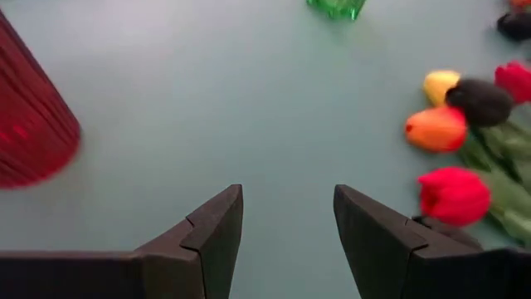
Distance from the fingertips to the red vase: 12 cm.
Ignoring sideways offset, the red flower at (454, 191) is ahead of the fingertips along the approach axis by 7 cm.
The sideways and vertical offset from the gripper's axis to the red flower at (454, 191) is 12 cm right and 4 cm down.
